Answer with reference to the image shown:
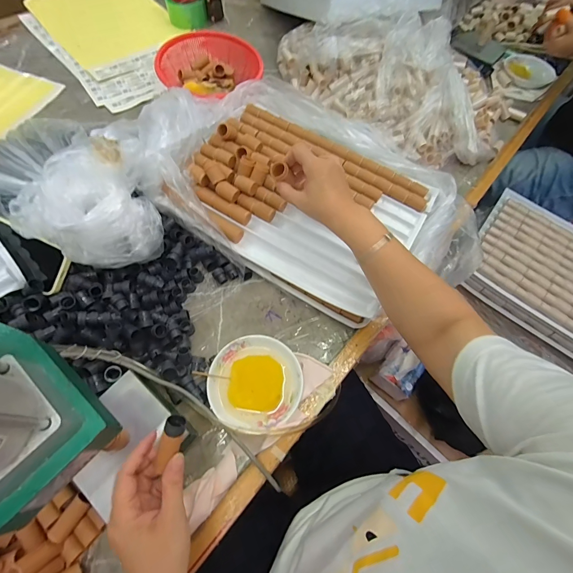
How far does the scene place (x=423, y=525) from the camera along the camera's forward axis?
0.747 ft

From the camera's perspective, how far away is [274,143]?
607 mm

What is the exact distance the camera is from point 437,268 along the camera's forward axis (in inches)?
20.58

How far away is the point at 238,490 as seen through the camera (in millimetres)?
395

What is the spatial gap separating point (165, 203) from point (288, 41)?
1.961 feet

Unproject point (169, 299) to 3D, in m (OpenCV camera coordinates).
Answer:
(-0.191, 0.021, 0.512)

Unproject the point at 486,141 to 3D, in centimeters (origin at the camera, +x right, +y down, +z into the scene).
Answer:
(44.2, -32.2, 69.3)

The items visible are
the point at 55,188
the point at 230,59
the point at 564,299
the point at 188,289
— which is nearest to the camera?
the point at 55,188

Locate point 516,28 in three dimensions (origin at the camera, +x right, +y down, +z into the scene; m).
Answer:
(0.697, -0.782, 0.946)

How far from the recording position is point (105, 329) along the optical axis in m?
0.446

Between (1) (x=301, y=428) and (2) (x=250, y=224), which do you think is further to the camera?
(2) (x=250, y=224)

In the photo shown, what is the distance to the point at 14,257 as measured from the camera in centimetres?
47.6

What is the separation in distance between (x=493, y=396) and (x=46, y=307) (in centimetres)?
55.8

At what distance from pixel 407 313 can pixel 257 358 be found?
22.0 cm

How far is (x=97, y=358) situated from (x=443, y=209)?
1.978 ft

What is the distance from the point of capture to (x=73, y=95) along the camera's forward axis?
0.745 metres

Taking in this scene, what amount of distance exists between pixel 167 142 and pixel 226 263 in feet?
0.716

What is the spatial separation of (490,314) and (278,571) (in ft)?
2.351

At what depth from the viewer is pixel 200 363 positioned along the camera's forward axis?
0.467 metres

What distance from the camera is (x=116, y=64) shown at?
792 millimetres

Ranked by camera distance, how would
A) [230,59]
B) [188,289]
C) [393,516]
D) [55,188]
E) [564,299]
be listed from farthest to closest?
[230,59], [564,299], [188,289], [55,188], [393,516]

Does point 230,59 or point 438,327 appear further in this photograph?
point 230,59

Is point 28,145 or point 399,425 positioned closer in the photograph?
point 28,145
